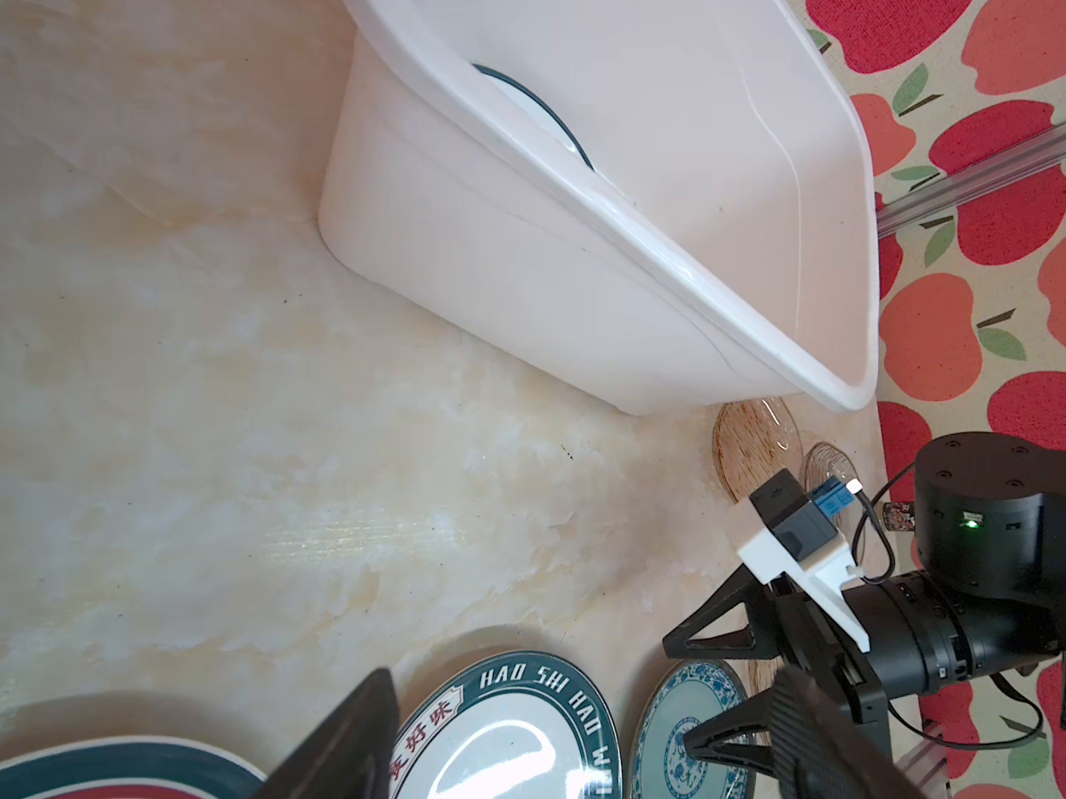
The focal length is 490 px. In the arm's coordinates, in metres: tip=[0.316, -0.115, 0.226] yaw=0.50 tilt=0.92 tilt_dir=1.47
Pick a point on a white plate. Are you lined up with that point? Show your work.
White plate: at (113, 796)
Going straight down, the gripper lands at: (338, 600)
Offset right in the image ≈ -0.078 m
Offset up in the image ≈ -0.065 m
Image right, in the arm's axes = (cos(yaw), sin(yaw)) = (cos(0.50), sin(0.50)) = (0.878, 0.479)
Image up, in the arm's axes = (-sin(yaw), cos(yaw)) = (-0.479, 0.878)
Move = offset right × image right + offset up × image up = -0.078 × (0.878, 0.479) + (-0.065) × (-0.479, 0.878) = (-0.037, -0.094) m
Target = tip + move = (0.316, -0.115) + (-0.037, -0.094) = (0.279, -0.209) m
Length of the move = √((-0.037)² + (-0.094)²) = 0.101 m
Lined up (within 0.02 m)? 0.101 ≥ 0.02, so no
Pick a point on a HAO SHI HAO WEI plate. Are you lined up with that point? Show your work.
HAO SHI HAO WEI plate: at (507, 760)
Going straight down, the gripper lands at: (338, 600)
Offset right in the image ≈ 0.106 m
Offset up in the image ≈ -0.094 m
Image right, in the arm's axes = (cos(yaw), sin(yaw)) = (cos(0.50), sin(0.50)) = (0.878, 0.479)
Image up, in the arm's axes = (-sin(yaw), cos(yaw)) = (-0.479, 0.878)
Move = offset right × image right + offset up × image up = 0.106 × (0.878, 0.479) + (-0.094) × (-0.479, 0.878) = (0.138, -0.032) m
Target = tip + move = (0.316, -0.115) + (0.138, -0.032) = (0.454, -0.147) m
Length of the move = √(0.138² + (-0.032)²) = 0.142 m
Lined up (within 0.02 m)? 0.142 ≥ 0.02, so no
